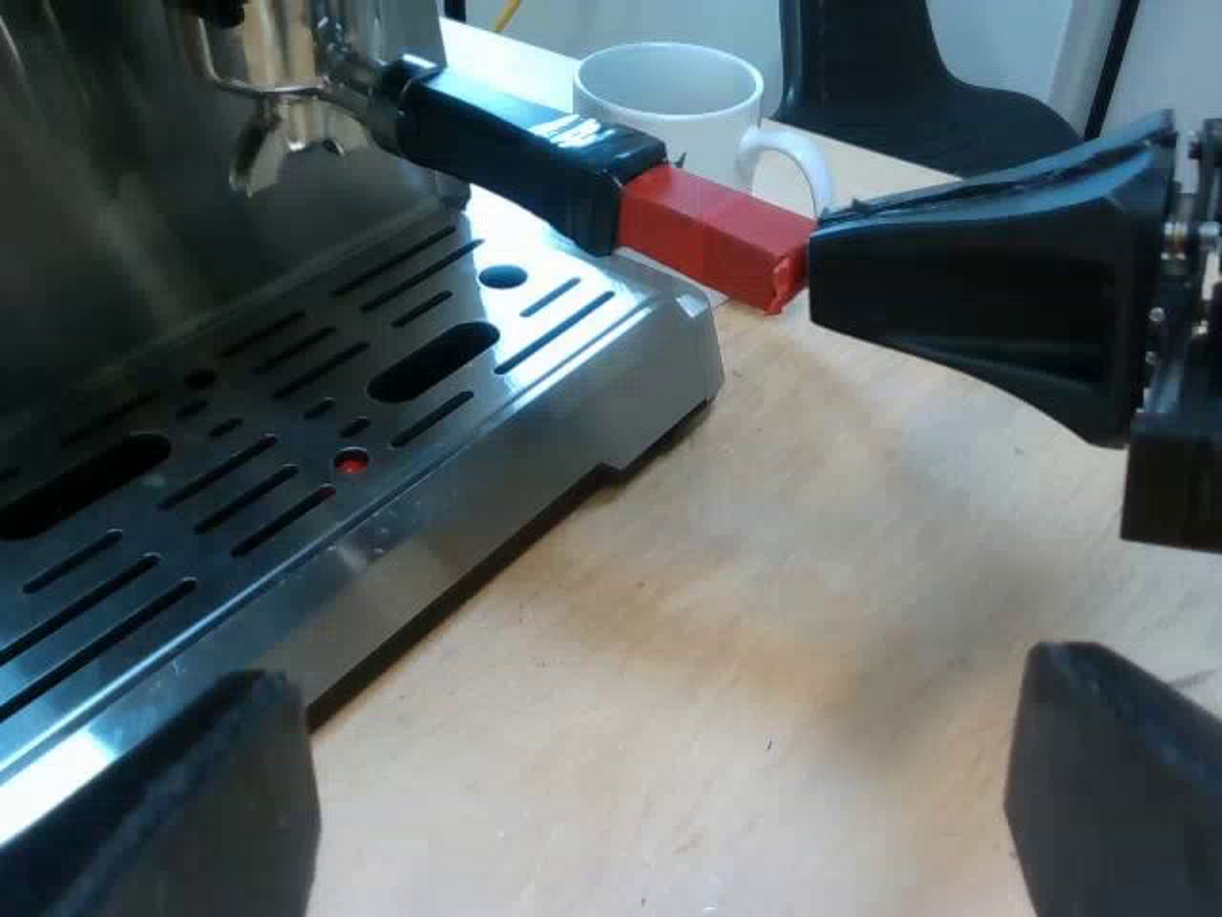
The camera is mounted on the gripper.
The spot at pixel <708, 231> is 0.156 m above the table.
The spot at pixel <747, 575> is 0.000 m above the table.
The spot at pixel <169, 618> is 0.056 m above the table.
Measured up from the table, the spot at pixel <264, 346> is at 0.056 m.
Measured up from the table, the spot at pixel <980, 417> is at 0.000 m.
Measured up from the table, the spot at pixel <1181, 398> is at 0.167 m.
